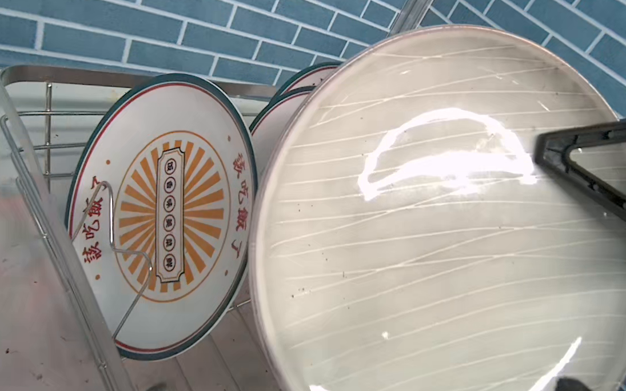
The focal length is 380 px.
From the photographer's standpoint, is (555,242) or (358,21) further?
(358,21)

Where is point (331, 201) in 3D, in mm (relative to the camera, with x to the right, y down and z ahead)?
(10, 3, 174)

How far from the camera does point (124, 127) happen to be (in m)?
0.314

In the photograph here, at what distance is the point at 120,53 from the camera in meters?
0.544

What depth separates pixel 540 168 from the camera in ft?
0.585

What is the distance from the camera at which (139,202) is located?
0.303 meters

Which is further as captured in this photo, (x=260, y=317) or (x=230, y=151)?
(x=230, y=151)

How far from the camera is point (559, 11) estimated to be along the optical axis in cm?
56.8

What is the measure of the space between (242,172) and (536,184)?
0.173m

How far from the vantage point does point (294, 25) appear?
650mm

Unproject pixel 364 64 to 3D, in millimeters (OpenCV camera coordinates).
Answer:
(23, -53, 164)

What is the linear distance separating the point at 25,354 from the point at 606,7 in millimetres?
772

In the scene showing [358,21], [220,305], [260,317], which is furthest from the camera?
[358,21]

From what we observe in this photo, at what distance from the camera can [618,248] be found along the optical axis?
0.176 m

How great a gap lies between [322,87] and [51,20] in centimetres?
46.0

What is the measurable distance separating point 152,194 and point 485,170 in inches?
9.14

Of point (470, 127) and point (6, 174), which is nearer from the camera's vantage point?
point (470, 127)

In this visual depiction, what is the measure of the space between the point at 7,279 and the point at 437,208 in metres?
0.316

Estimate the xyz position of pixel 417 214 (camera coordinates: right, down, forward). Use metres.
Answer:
(0.051, 0.009, 0.181)

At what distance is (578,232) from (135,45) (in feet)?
1.835

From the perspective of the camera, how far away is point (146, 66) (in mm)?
574

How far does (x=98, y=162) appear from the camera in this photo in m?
0.324

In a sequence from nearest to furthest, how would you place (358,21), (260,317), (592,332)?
(260,317) → (592,332) → (358,21)
